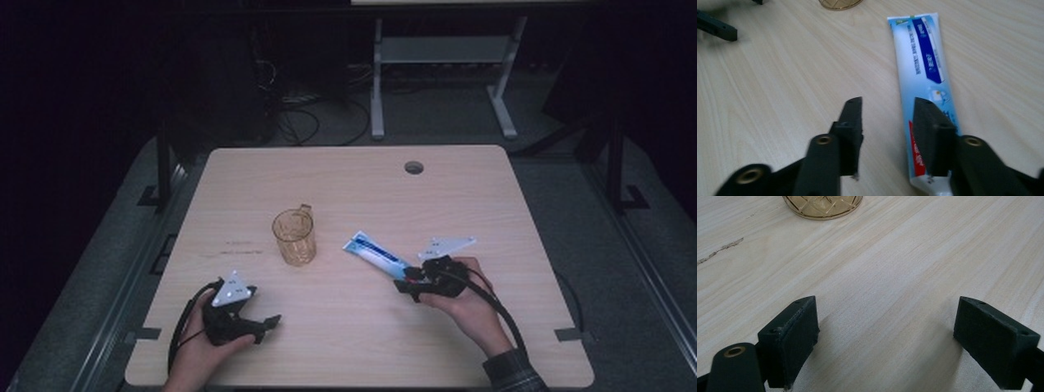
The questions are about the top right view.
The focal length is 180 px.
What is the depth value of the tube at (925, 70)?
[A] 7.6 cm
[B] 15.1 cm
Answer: [B] 15.1 cm
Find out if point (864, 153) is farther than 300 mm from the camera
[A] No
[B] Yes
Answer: [A] No
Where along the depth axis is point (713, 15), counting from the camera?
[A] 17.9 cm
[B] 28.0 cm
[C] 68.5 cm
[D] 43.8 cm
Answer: [B] 28.0 cm
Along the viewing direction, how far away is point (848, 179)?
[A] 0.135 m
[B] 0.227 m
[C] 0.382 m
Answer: [A] 0.135 m
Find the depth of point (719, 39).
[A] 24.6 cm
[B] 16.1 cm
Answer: [A] 24.6 cm
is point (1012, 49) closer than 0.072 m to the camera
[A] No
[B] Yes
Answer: [A] No
